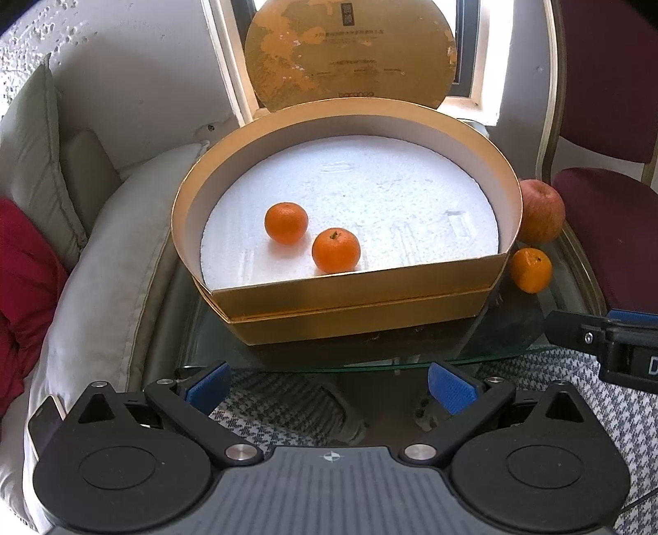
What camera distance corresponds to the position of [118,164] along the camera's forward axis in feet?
1.71

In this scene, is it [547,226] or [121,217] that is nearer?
[547,226]

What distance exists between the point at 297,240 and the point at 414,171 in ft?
0.58

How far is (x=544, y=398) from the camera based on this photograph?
72mm

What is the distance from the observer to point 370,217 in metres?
0.32

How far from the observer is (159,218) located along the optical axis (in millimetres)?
373

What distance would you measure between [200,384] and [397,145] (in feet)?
1.31

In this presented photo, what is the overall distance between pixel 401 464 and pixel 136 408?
81mm

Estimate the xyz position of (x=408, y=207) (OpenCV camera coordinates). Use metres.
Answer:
(0.083, -0.088, 0.323)

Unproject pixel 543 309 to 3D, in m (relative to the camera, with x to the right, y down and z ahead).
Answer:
(0.216, 0.022, 0.261)

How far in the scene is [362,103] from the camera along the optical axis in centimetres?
37.2

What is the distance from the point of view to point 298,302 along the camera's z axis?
218mm

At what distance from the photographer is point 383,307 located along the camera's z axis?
0.23 m

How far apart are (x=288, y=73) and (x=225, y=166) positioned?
0.20m

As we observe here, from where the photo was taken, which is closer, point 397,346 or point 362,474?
point 362,474

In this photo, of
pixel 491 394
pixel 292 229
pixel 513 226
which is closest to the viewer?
pixel 491 394

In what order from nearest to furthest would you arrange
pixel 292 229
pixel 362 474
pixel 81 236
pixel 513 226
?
1. pixel 362 474
2. pixel 513 226
3. pixel 292 229
4. pixel 81 236

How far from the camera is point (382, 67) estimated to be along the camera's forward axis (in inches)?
15.28

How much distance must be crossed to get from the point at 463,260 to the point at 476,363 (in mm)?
104

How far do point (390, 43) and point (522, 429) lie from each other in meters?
0.52

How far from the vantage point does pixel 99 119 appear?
0.42m

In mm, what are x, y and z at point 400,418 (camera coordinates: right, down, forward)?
(133, 255, 554)
